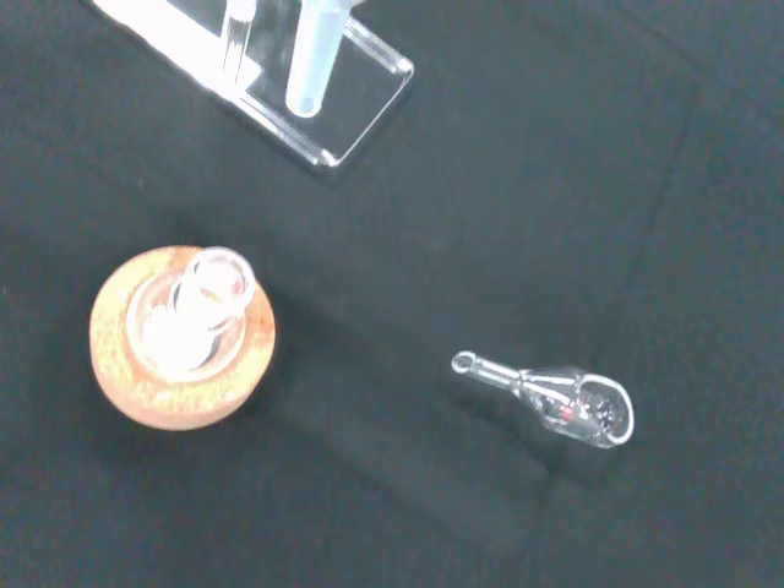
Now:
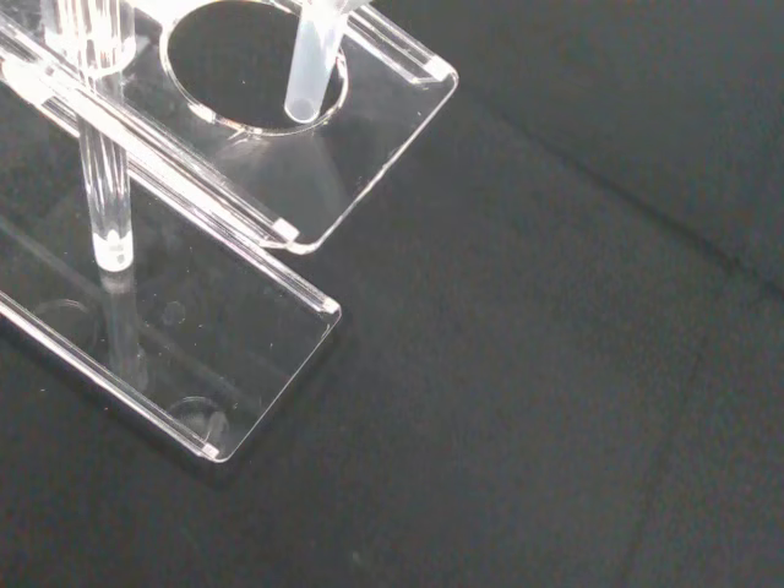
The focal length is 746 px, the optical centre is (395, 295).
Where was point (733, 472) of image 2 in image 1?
[706, 209]
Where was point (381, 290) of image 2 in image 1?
[437, 62]
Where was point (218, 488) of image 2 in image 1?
[332, 186]
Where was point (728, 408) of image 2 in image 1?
[702, 166]
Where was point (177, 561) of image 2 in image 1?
[309, 230]
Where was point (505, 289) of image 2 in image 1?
[531, 69]
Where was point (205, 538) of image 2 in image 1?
[327, 217]
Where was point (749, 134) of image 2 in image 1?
out of view
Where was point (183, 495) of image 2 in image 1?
[307, 188]
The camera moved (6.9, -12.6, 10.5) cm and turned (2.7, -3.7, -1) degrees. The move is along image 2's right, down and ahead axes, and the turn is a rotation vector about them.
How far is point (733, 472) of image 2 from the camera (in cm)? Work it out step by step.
Same point in image 1: (706, 209)
Lens distortion: small
Corrected for the turn = (706, 209) rotated by (-2.7, 3.7, 1) degrees = (764, 248)
Shift in y = 248 − 472 = -224 px
Pixels from centre = 248 − 295 = -47 px
Depth = (focal length × move down − pixels from centre × move ahead) ÷ shift = (746 × (-12.6) − (-47) × 10.5) ÷ (-224) = (-9399.6 − (-493.5)) ÷ (-224) = -8906.1 ÷ (-224) = 39.8 cm
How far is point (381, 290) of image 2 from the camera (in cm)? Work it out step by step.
Same point in image 1: (437, 62)
Lens distortion: small
Corrected for the turn = (437, 62) rotated by (-2.7, 3.7, 1) degrees = (488, 100)
Shift in y = 100 − 290 = -190 px
Pixels from centre = 100 − 295 = -195 px
Depth = (focal length × move down − pixels from centre × move ahead) ÷ shift = (746 × (-12.6) − (-195) × 10.5) ÷ (-190) = (-9399.6 − (-2047.5)) ÷ (-190) = -7352.1 ÷ (-190) = 38.7 cm
